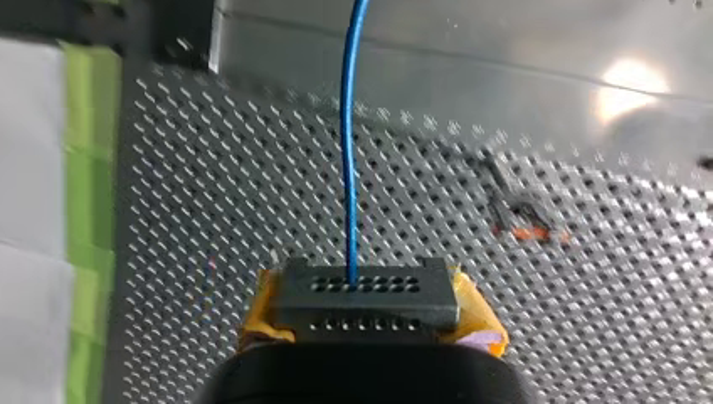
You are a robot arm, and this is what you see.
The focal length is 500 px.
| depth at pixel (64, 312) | 53.0 centimetres. |
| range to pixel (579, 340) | 47.2 centimetres. |
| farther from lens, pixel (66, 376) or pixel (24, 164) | Pixel (66, 376). |
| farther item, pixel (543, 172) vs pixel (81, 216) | Pixel (81, 216). |
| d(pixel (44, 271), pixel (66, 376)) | 12.7 centimetres. |
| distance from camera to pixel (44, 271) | 51.7 centimetres. |
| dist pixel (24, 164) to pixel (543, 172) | 47.3 centimetres. |
